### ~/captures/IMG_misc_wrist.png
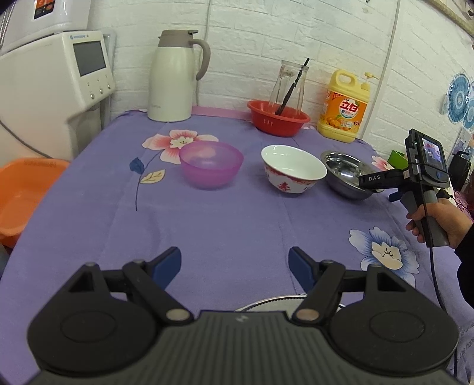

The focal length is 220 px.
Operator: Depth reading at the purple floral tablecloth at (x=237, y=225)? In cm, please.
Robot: Approx. 28.1 centimetres.
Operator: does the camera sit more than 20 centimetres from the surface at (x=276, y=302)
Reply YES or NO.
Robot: NO.
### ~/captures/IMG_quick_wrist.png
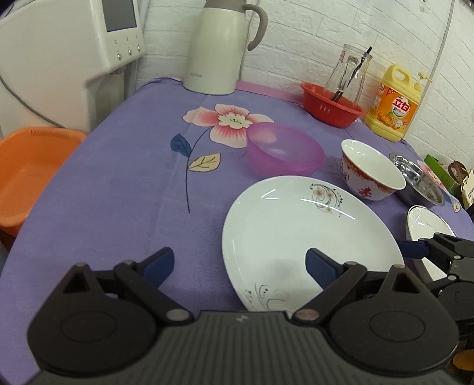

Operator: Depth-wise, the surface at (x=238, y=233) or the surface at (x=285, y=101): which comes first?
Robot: The surface at (x=238, y=233).
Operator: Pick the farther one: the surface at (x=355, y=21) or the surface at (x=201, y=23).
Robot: The surface at (x=355, y=21).
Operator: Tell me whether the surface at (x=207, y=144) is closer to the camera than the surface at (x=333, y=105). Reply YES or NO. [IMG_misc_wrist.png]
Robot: YES.
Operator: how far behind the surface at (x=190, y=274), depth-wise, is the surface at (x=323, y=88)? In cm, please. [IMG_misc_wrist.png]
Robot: Approx. 45.2 centimetres.
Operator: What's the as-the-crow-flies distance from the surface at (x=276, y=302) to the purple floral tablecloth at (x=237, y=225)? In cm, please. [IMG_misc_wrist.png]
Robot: Approx. 13.2 centimetres.
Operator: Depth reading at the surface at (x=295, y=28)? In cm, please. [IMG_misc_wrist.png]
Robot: Approx. 52.5 centimetres.
